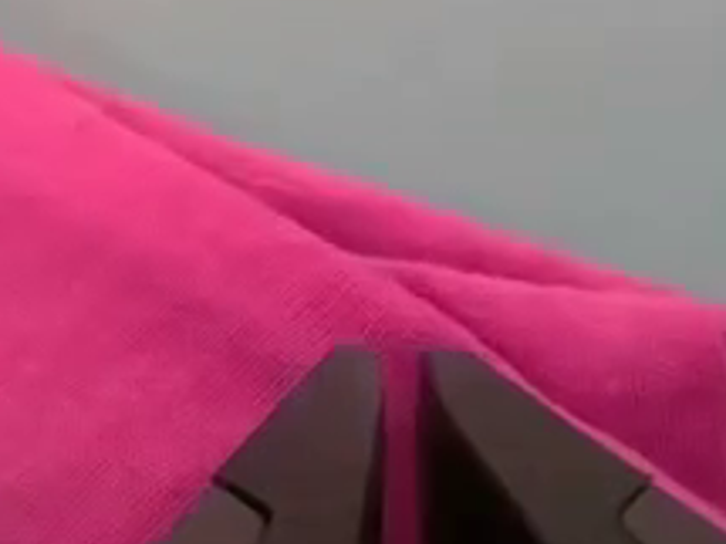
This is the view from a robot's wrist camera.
- Tell me how far into the scene the spot at pixel column 319, row 488 sits, measured from the camera.
- Estimated at 0.075 m.
- how about the spot at pixel column 454, row 532, is it farther than 0.1 m from the camera
Return a boolean.
- false
- In three-dimensional space, how far apart are the spot at pixel column 454, row 532 and the spot at pixel column 531, row 481?
- It comes to 0.012 m.
- Let me check the distance from the spot at pixel column 525, row 488 to the spot at pixel column 457, row 522.
- They're about 0.011 m apart.
- please estimate depth for the spot at pixel column 525, row 488
- Around 0.075 m.
- What's the length of the vector from the spot at pixel column 319, row 488 to the spot at pixel column 332, row 403?
- Roughly 0.016 m.
- Tell me the distance between the camera and the spot at pixel column 531, row 481.
- About 0.076 m from the camera.
